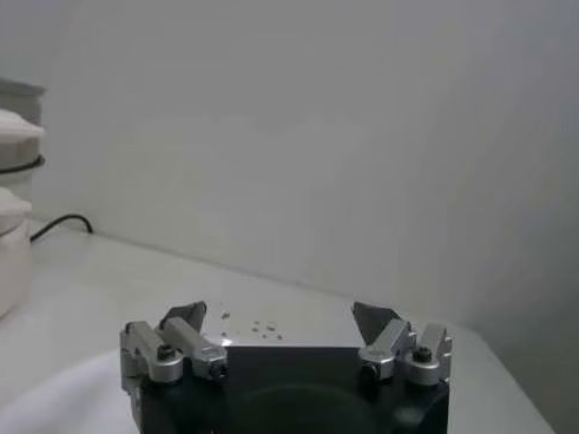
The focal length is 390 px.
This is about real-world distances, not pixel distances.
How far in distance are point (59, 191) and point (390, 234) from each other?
0.536 metres

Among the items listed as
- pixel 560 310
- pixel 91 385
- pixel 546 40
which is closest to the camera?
pixel 91 385

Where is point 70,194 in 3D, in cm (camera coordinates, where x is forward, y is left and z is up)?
(62.6, 36.6, 3.9)

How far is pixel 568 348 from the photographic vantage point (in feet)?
1.852

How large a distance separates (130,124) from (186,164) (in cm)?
11.0

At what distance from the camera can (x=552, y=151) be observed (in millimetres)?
517

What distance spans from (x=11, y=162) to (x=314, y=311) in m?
0.379

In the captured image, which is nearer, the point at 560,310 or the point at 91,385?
the point at 91,385

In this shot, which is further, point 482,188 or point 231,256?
point 231,256

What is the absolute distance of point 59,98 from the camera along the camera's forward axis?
600mm

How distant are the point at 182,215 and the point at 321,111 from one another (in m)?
0.263

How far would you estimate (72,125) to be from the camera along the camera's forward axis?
0.605 metres

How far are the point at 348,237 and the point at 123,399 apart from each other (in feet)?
1.248

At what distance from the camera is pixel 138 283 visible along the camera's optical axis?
19.16 inches

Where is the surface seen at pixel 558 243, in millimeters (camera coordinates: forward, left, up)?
(539, -354, -35)

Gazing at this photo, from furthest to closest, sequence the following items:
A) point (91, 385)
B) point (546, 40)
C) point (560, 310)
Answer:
point (560, 310)
point (546, 40)
point (91, 385)

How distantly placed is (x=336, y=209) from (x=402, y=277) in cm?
13.8

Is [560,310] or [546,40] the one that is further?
[560,310]

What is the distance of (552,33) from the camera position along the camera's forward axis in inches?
19.41

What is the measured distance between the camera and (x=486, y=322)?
573 millimetres

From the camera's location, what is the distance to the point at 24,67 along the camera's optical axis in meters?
0.598

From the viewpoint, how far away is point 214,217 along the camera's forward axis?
1.965 ft

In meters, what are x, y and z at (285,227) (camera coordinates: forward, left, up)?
(0.586, 0.006, -0.015)
